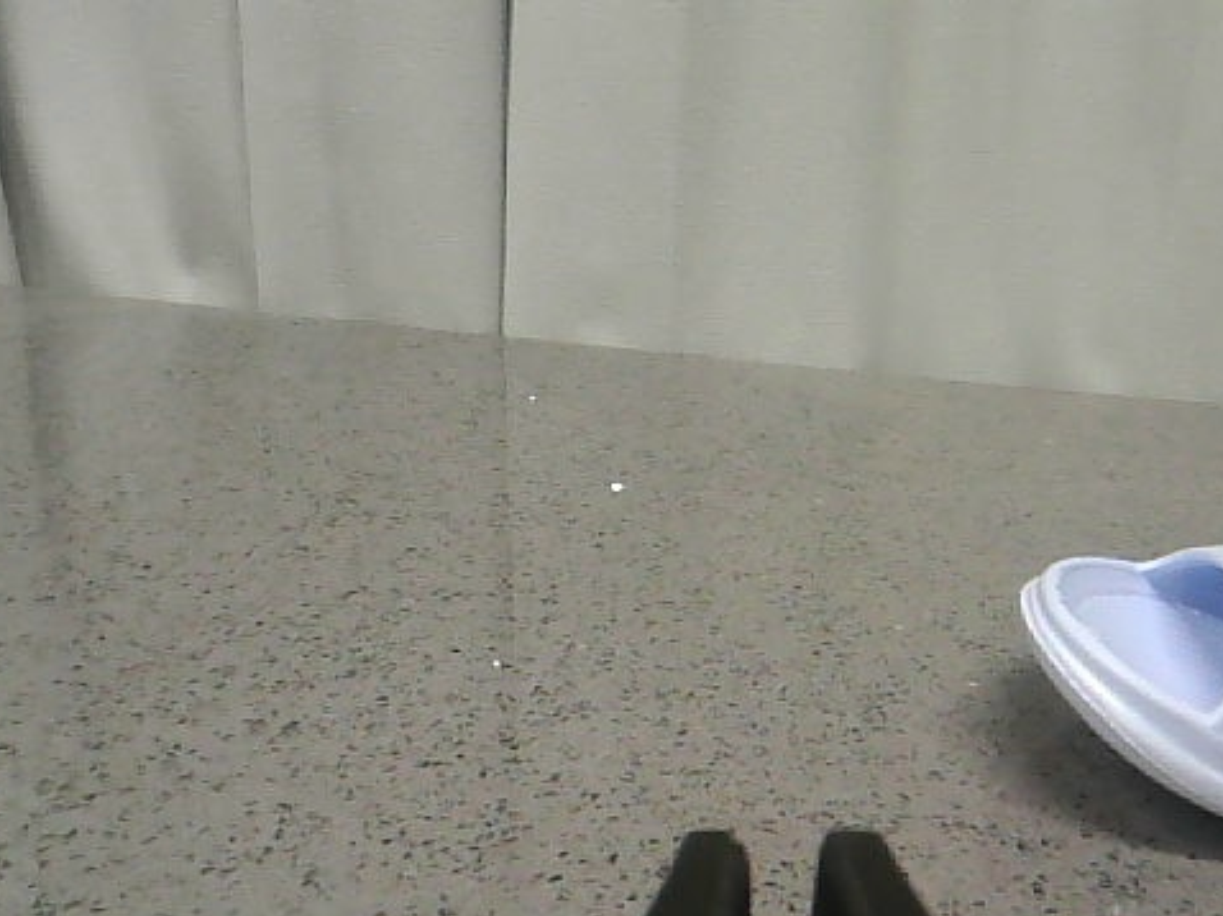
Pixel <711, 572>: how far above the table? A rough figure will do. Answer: Relative to the table, the height of pixel <711, 572> is 0 cm.
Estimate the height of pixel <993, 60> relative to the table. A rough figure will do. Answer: Relative to the table, the height of pixel <993, 60> is 14 cm.
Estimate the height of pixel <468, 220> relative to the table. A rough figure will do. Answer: Pixel <468, 220> is 5 cm above the table.
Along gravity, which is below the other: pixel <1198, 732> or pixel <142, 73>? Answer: Of pixel <1198, 732> and pixel <142, 73>, pixel <1198, 732> is lower.
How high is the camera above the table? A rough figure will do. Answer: The lens's height over the table is 16 cm.
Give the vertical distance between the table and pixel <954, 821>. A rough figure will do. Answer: Measured up from the table, pixel <954, 821> is at 0 cm.
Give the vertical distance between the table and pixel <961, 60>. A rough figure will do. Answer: Measured up from the table, pixel <961, 60> is at 14 cm.
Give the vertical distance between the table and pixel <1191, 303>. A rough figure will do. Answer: Relative to the table, the height of pixel <1191, 303> is 5 cm.
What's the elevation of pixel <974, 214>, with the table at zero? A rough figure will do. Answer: Measured up from the table, pixel <974, 214> is at 8 cm.
